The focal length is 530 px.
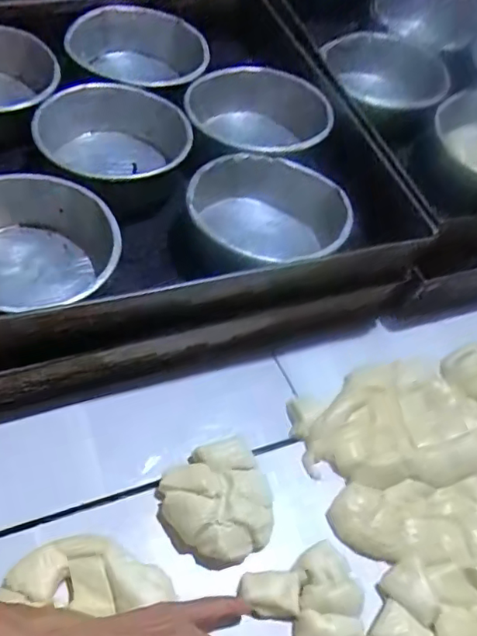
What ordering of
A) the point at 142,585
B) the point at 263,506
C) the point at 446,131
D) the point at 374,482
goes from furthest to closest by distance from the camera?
1. the point at 446,131
2. the point at 374,482
3. the point at 263,506
4. the point at 142,585

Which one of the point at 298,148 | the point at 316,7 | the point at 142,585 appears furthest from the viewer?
the point at 316,7

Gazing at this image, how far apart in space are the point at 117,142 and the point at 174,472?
39.4cm

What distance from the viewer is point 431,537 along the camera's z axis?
1.505 feet

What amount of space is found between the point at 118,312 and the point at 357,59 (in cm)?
54.3

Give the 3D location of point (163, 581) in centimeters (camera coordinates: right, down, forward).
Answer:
(-5.8, 20.5, 38.0)

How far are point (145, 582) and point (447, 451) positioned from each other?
302 mm

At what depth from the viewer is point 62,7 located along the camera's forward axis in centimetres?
73.5

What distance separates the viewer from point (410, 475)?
48.9 cm

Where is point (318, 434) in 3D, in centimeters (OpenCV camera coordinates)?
(7.2, 11.4, 50.9)

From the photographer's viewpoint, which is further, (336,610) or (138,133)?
(138,133)

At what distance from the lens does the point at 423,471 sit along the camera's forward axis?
1.621 feet

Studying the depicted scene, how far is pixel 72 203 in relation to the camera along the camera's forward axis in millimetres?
524

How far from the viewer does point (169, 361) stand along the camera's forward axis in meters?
0.516

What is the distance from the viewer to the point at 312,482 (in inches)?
18.97

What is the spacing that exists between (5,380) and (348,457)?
31.2cm

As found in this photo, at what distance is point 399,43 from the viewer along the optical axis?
32.01 inches

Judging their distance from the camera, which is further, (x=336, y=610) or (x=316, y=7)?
(x=316, y=7)

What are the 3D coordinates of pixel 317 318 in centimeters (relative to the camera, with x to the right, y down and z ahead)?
(7.6, 0.7, 57.5)

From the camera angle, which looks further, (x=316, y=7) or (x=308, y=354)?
(x=316, y=7)

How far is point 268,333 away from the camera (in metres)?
0.554

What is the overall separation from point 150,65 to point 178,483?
548 millimetres

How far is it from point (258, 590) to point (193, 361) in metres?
0.228
